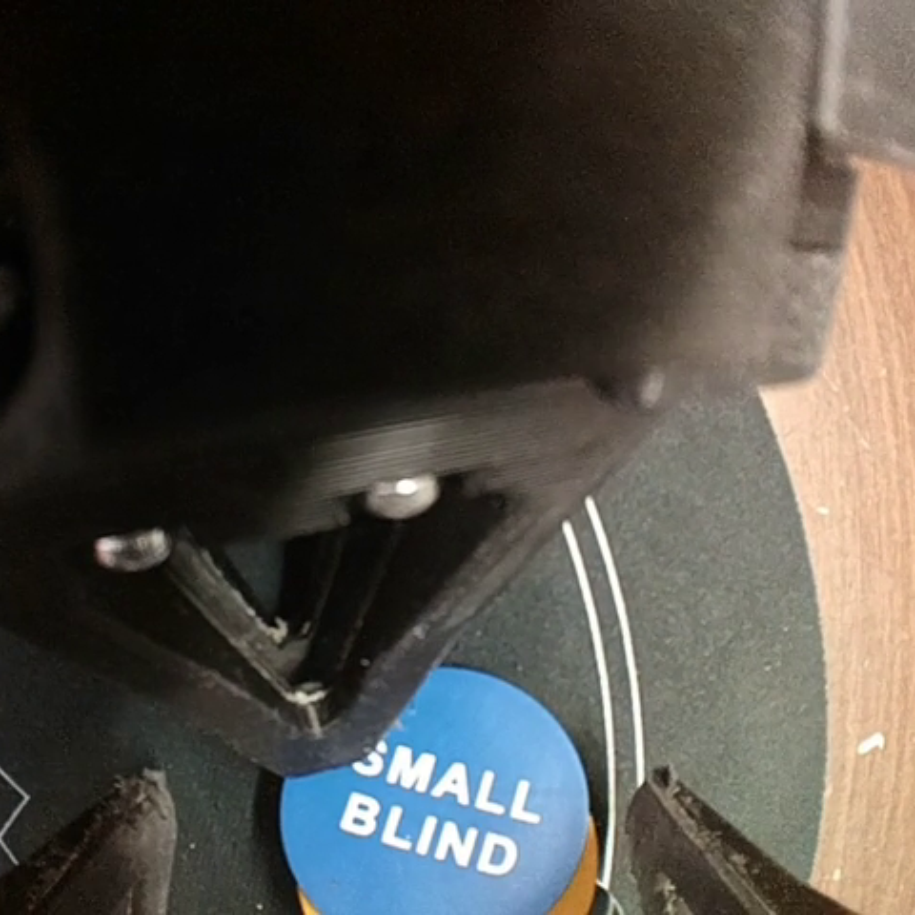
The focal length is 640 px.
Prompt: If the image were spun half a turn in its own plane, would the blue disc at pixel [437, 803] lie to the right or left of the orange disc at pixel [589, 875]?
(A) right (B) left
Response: A

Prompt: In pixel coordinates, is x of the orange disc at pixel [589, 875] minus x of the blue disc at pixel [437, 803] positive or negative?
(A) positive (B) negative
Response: A

